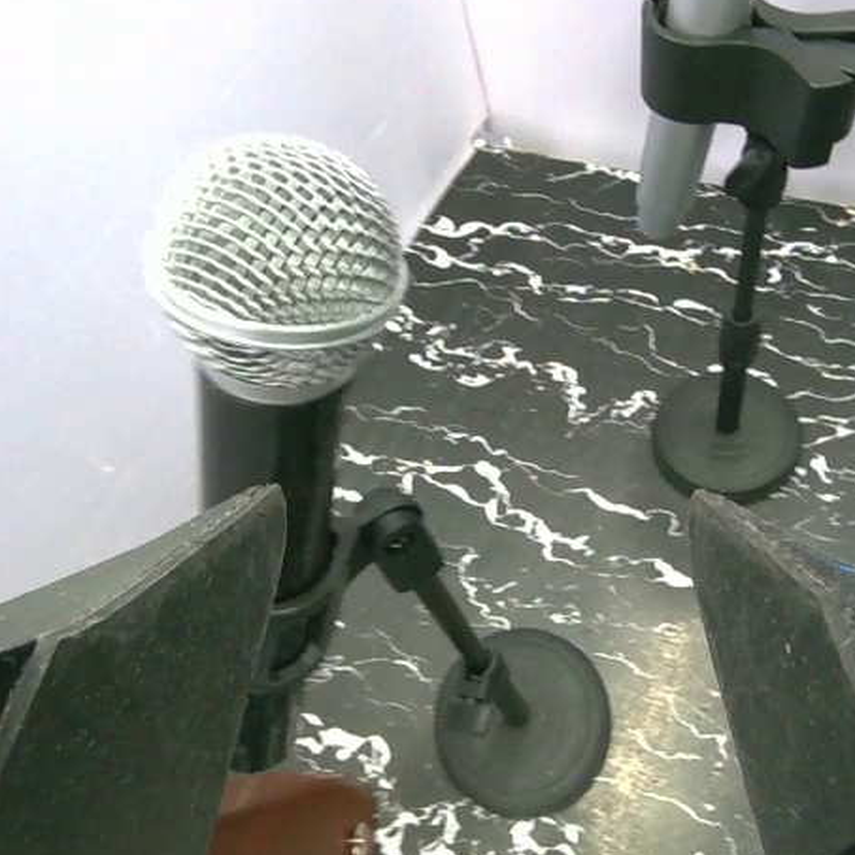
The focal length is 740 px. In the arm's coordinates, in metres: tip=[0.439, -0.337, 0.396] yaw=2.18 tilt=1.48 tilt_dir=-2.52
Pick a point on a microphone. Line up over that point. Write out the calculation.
Microphone: at (274, 268)
Spot straight below the gripper: (606, 787)
Offset right in the image ≈ -0.034 m
Offset up in the image ≈ 0.035 m
Image right, in the arm's axes = (cos(yaw), sin(yaw)) = (cos(2.18), sin(2.18)) = (-0.572, 0.820)
Image up, in the arm's axes = (-sin(yaw), cos(yaw)) = (-0.820, -0.572)
Move = offset right * image right + offset up * image up = -0.034 * (-0.572, 0.820) + 0.035 * (-0.820, -0.572) = (-0.009, -0.048) m
Goal = tip + move = (0.439, -0.337) + (-0.009, -0.048) = (0.430, -0.385) m
Distance to move = sqrt((-0.009)^2 + (-0.048)^2) = 0.049 m
Already lined up (within 0.02 m)? 0.049 >= 0.02, so no
